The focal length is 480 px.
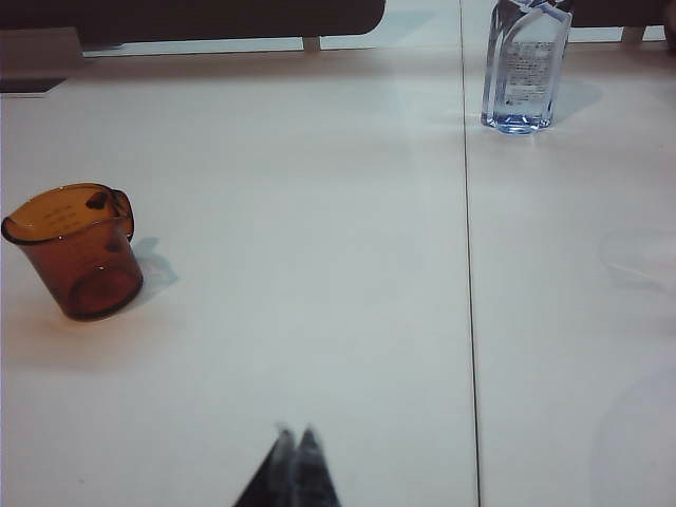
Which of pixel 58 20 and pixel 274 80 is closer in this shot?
pixel 274 80

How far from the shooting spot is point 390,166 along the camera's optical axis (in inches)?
15.82

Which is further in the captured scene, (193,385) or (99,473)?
(193,385)

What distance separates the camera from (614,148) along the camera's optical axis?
15.55 inches

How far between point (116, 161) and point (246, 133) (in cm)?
12.2

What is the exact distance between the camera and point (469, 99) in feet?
1.613

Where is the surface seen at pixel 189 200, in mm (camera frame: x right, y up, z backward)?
(-124, 41, -385)

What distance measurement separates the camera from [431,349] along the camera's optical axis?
0.250 m

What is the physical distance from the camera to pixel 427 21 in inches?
28.66

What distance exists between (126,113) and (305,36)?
253 millimetres

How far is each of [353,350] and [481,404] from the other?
68mm

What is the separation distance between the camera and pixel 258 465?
0.209 meters

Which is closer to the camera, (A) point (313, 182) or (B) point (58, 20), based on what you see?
(A) point (313, 182)

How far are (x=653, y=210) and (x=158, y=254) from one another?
33.8cm

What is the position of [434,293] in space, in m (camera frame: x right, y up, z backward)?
(0.053, -0.024, -0.282)

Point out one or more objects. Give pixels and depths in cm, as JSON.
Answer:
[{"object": "cup", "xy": [77, 250], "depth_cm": 25.8}, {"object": "bottle", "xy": [525, 63], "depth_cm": 38.6}]

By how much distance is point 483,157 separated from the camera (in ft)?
1.310

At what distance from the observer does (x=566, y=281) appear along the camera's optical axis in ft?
0.920
